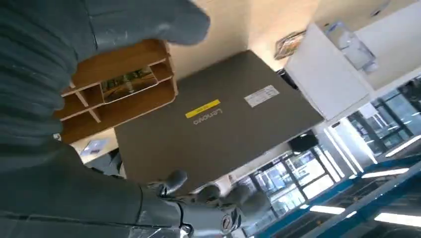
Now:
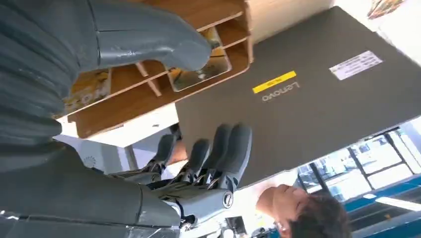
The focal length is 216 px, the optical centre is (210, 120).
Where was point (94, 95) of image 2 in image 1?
hidden
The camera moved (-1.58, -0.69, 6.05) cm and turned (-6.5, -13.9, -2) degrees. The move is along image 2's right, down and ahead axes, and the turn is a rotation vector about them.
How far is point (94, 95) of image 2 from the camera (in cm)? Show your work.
In image 1: hidden, so can't triangulate
Depth by eye ~ 15.9 cm
